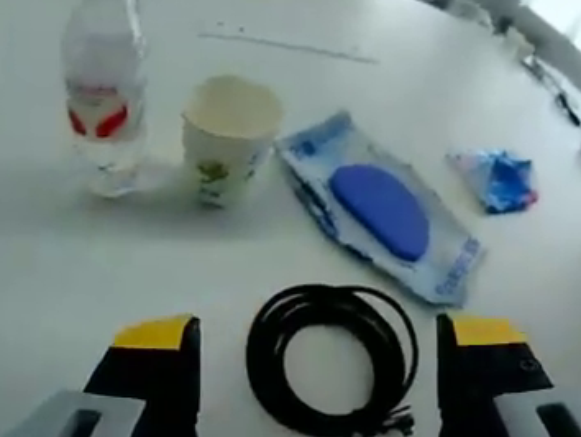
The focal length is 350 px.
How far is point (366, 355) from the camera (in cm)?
22.0
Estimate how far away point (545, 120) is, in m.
0.731
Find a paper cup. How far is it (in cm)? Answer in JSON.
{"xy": [233, 115], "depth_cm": 23.6}
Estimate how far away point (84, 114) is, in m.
0.174
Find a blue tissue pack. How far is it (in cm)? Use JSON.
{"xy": [365, 197], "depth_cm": 30.9}
